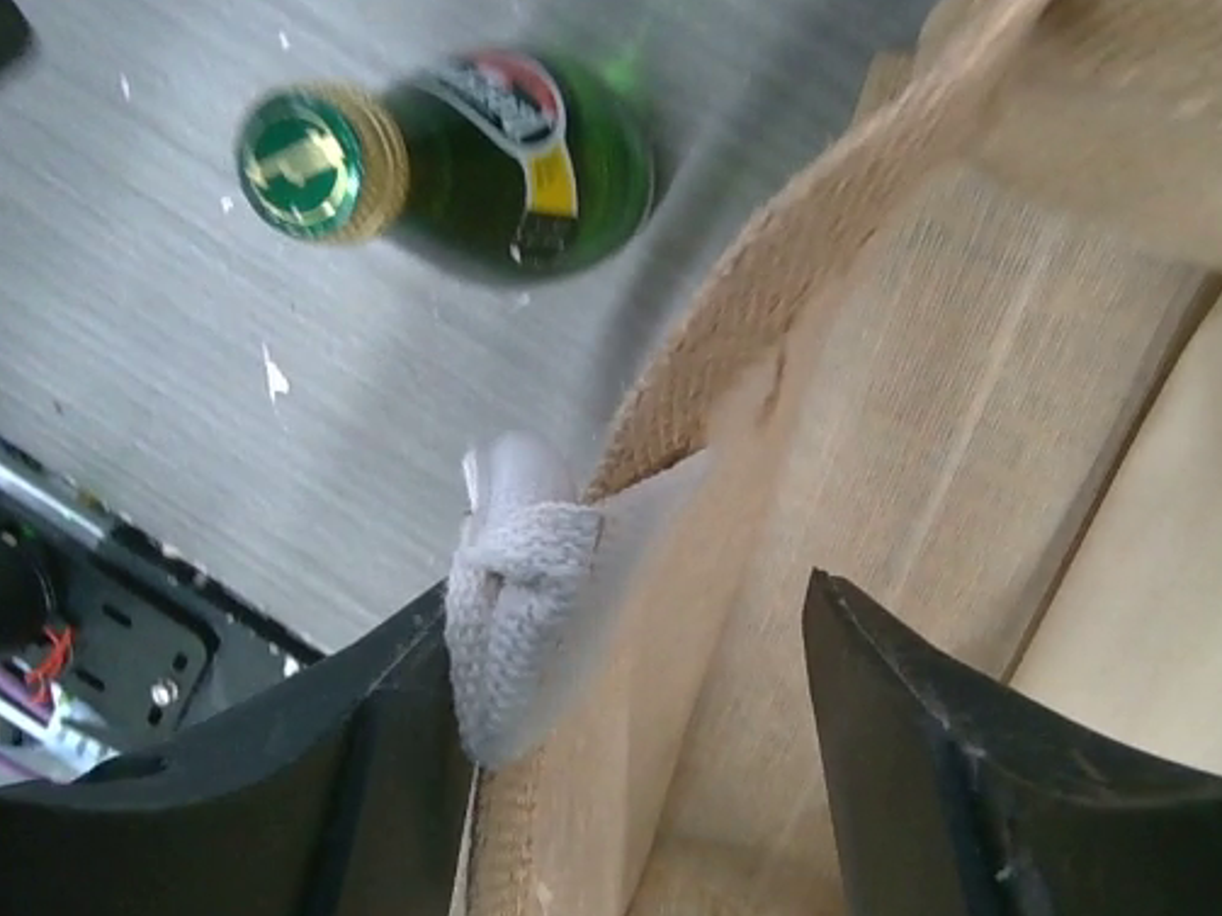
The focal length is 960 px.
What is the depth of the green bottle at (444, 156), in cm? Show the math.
Actual size ≈ 4.5 cm
Edges: (444, 61), (444, 256)
Apparent size = 256 - 61 = 195 px
Depth = focal length × actual size / apparent size = 960 × 4.5 / 195 = 22.2 cm
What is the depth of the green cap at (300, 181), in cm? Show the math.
Actual size ≈ 2.4 cm
Edges: (300, 91), (300, 236)
Apparent size = 236 - 91 = 145 px
Depth = focal length × actual size / apparent size = 960 × 2.4 / 145 = 15.9 cm
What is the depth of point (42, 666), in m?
0.435
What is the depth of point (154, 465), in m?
0.408
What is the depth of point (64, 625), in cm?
42.7
